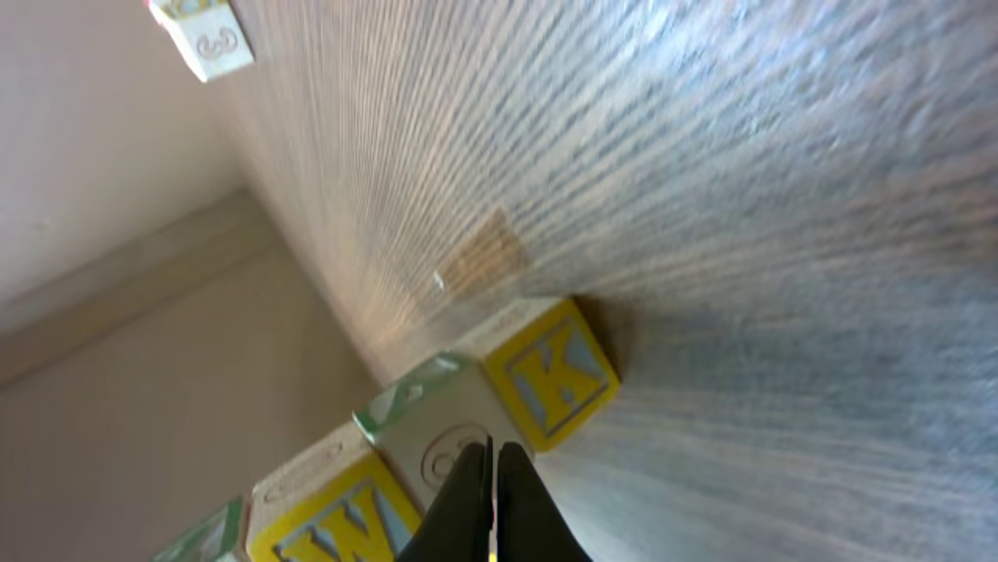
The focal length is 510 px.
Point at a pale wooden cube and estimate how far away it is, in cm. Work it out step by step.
Position in the image: (438, 412)
Endpoints: (387, 460), (495, 395)
Size in pixels = √((495 - 387)² + (460 - 395)²) = 126 px
Actual size ≈ 2.7 cm
Depth = focal length × actual size / size in pixels = 510 × 2.7 / 126 = 10.9 cm
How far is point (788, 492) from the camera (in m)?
0.102
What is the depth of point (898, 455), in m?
0.075
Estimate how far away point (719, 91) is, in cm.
6.7
